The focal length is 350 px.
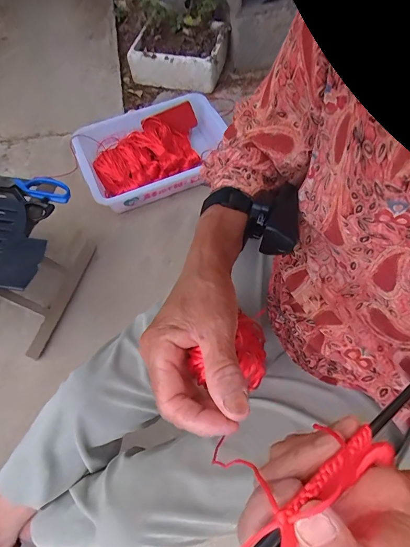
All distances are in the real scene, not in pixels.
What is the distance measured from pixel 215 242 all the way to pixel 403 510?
210 mm

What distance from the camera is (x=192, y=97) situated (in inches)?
40.72

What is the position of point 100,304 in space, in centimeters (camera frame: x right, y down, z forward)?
(-25.9, 7.7, 87.1)

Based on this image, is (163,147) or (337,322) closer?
(337,322)

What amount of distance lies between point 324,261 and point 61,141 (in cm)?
103.6

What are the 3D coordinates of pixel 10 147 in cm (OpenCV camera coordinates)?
(-62.9, -40.9, 113.6)

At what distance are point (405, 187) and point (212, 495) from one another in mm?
322

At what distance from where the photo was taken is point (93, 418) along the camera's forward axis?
1.352 feet

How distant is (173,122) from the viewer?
1.038m

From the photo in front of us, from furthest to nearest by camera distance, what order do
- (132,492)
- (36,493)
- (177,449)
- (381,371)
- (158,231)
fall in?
(158,231) > (36,493) > (177,449) > (132,492) > (381,371)

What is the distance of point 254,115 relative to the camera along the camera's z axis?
1.186 feet

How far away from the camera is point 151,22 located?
118.9 centimetres

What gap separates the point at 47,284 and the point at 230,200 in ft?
2.177

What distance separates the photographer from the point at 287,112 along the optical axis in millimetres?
333

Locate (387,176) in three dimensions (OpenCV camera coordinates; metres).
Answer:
(0.117, -0.062, 0.225)

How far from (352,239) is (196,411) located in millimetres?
181

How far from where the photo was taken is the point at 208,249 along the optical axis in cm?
27.9

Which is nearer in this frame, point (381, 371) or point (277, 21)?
point (381, 371)

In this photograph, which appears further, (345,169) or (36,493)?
(36,493)

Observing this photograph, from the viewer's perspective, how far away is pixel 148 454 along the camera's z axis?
0.409m

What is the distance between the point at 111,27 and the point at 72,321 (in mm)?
1186

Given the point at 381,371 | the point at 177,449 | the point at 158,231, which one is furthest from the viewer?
the point at 158,231

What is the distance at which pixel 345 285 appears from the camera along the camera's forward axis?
0.333m
